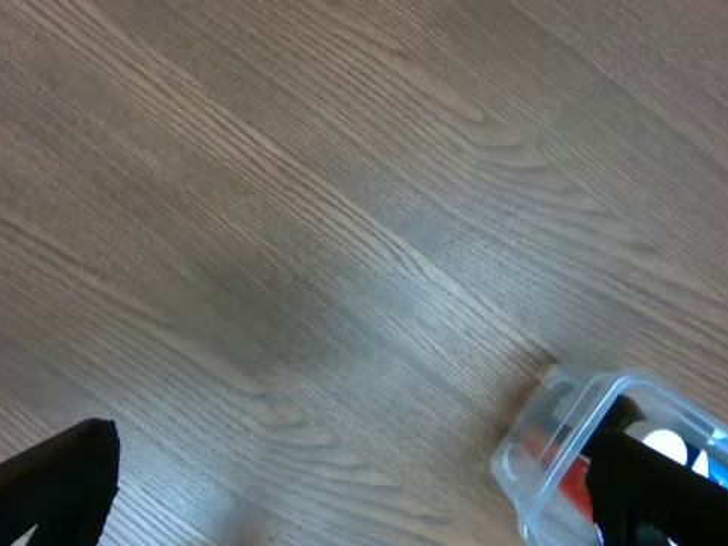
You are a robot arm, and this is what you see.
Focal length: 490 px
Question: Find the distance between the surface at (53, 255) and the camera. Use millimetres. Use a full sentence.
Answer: The camera sees the surface at (53, 255) at a depth of 374 millimetres.

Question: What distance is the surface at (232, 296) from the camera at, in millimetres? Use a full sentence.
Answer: In this image, the depth of the surface at (232, 296) is roughly 386 millimetres.

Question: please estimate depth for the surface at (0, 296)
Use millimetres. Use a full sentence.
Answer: The surface at (0, 296) lies at roughly 370 millimetres from the camera.

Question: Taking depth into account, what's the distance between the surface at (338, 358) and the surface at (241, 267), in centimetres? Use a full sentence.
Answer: Taking depth into account, the surface at (338, 358) and the surface at (241, 267) are 10.5 centimetres apart.

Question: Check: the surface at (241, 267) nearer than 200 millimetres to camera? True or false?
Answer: false

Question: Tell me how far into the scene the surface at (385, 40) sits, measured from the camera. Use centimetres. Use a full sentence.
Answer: Along the camera's viewing axis, the surface at (385, 40) is 39.5 centimetres out.

